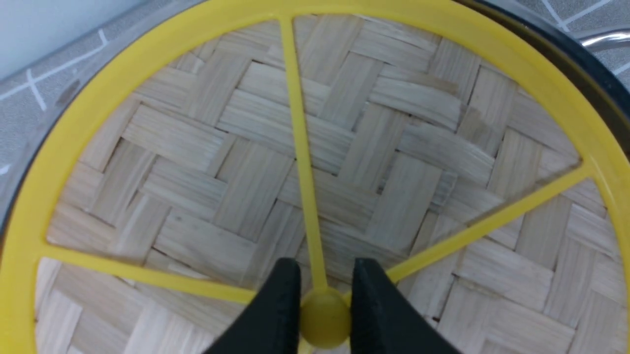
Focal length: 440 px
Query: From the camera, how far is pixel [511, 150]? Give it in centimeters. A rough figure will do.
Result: ~14 cm
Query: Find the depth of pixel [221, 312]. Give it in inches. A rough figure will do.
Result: ~5 in
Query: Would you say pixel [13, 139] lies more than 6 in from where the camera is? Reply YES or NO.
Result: YES
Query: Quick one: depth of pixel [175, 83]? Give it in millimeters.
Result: ~140 mm
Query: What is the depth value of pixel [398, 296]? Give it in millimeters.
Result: ~94 mm
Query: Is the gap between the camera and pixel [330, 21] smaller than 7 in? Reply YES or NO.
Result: YES
